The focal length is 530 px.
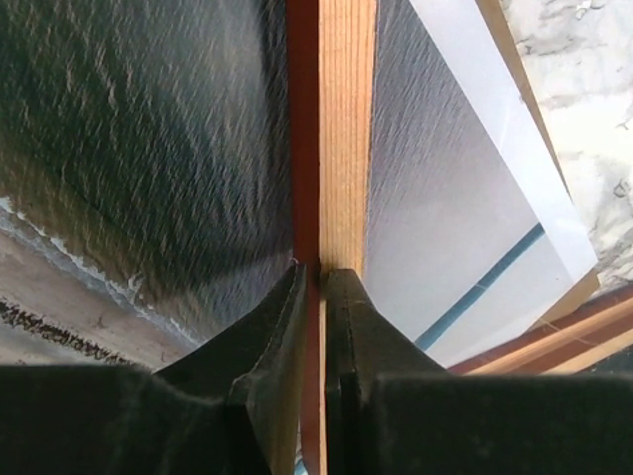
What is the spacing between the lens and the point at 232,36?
124mm

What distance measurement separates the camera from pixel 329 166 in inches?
5.13

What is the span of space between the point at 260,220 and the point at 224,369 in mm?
79

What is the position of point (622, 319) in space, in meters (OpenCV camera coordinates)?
(0.175, 0.047, 0.290)

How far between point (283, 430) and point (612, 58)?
188 millimetres

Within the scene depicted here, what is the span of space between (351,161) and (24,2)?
7.7 cm

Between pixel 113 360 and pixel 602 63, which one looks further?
pixel 602 63

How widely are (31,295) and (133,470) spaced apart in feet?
0.392

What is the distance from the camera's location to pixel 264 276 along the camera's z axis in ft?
0.547

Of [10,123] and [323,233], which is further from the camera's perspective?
[323,233]

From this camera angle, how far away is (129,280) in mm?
146

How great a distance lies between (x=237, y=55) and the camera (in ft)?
0.416

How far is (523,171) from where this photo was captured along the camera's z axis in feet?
0.646

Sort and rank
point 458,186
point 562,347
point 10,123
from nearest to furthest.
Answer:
point 10,123 → point 458,186 → point 562,347

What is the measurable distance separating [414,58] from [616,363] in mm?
273

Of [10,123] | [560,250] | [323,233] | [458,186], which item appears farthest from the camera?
[560,250]

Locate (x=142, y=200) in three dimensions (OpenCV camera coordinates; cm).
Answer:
(-4.4, -1.0, 13.6)

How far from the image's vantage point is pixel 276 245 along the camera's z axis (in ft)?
0.531

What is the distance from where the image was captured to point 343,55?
11.6 cm

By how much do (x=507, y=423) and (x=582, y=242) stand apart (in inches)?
9.57

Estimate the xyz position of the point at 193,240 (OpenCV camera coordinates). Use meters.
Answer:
(-0.034, 0.001, 0.148)

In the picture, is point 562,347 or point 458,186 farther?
point 562,347

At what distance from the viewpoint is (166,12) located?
115 millimetres
